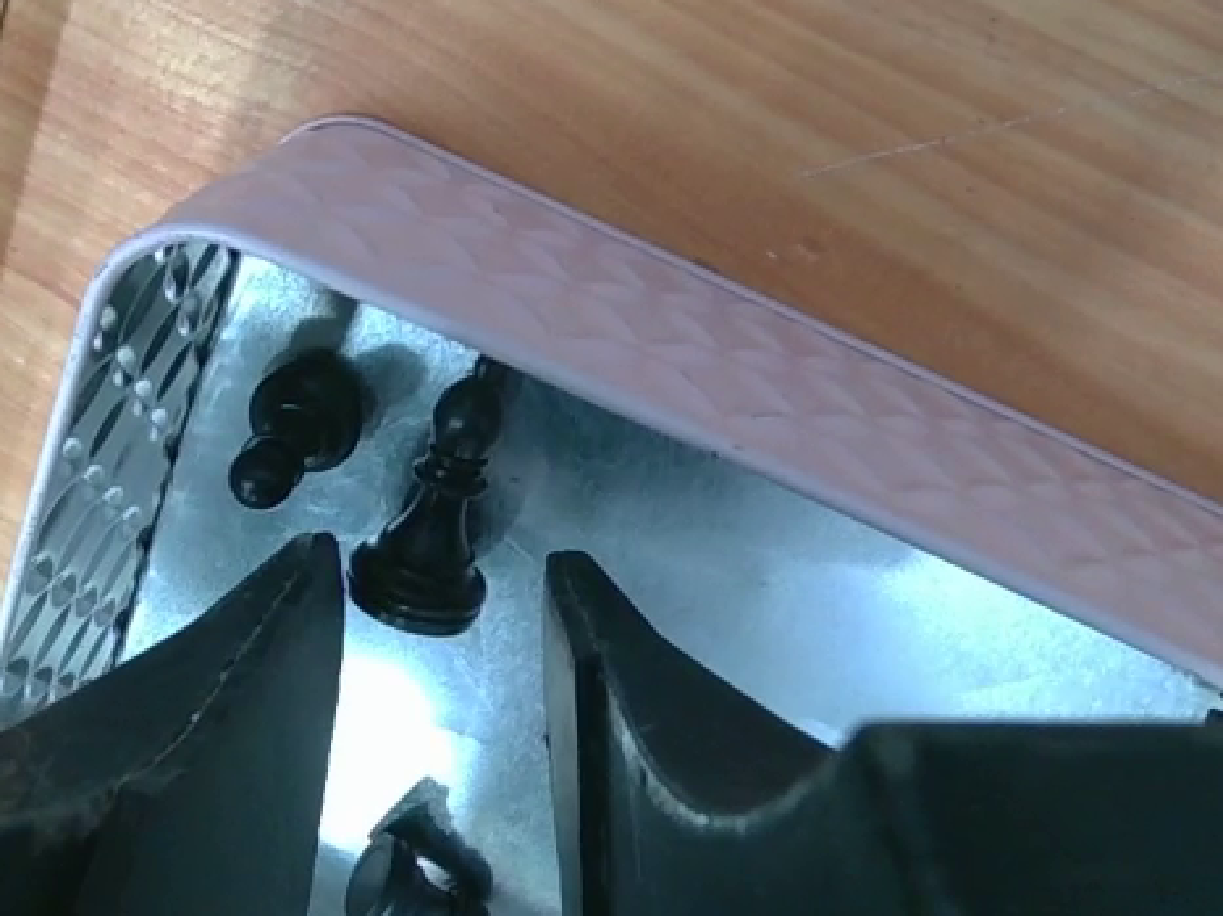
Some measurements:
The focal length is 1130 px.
Q: How far back from the lens is the toppled pawn seen at x=413, y=570? Measure in metres. Leave out the unit.
A: 0.153
Q: How far back from the lens is the small black pawn seen at x=310, y=395? Measure in metres. Leave out the unit.
A: 0.152
Q: Hey, how wide's the small black pawn seen at x=310, y=395? Measure in metres. Leave out the unit.
A: 0.015
Q: Checking: how far is the toppled pawn seen at x=413, y=570 from the small black pawn seen at x=310, y=395? Measure in metres. Leave out the unit.
A: 0.027
